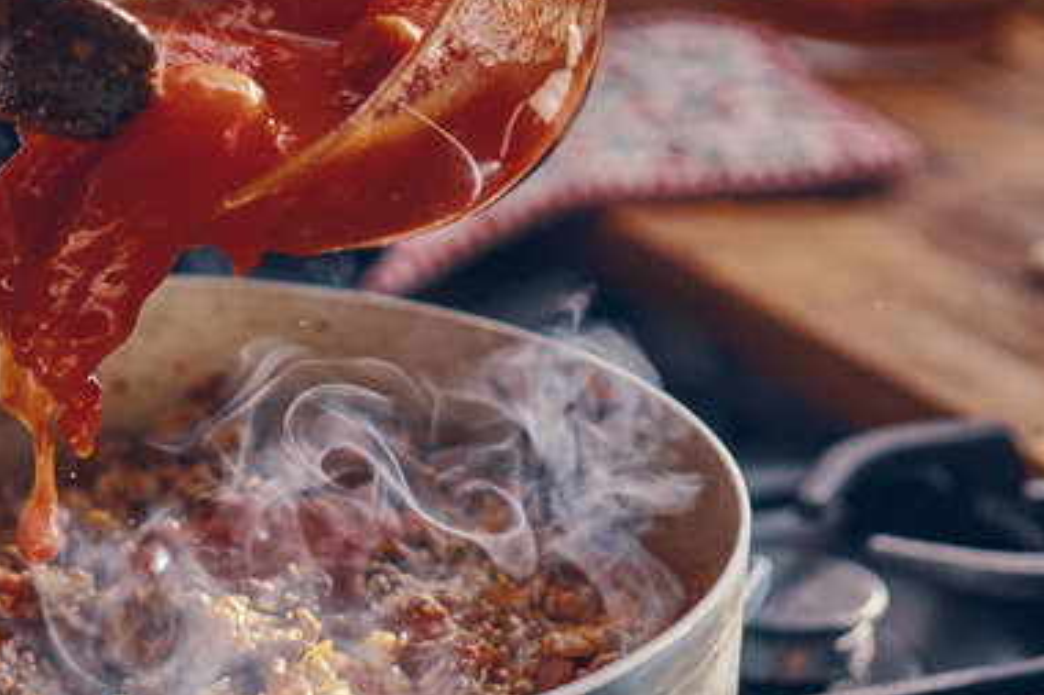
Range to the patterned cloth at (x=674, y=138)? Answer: It's 103.0cm away.
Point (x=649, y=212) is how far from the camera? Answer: The depth is 99.6cm.
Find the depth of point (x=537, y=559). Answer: The depth is 69.2cm.
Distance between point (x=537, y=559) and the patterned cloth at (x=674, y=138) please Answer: It comes to 37.0cm.
